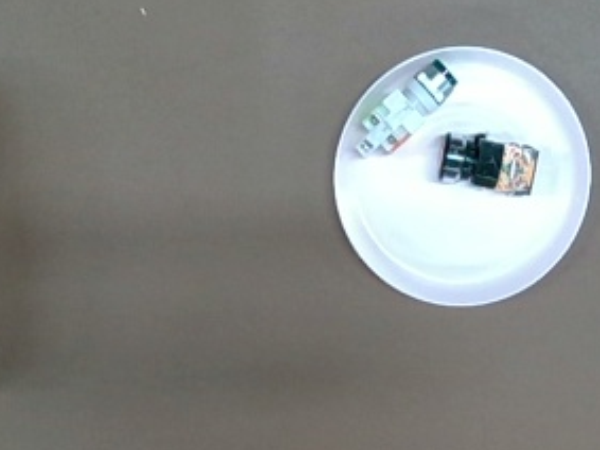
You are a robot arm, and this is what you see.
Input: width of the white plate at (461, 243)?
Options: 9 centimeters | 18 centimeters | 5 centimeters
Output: 18 centimeters
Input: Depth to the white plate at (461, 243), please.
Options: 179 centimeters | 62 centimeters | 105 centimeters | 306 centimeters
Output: 62 centimeters
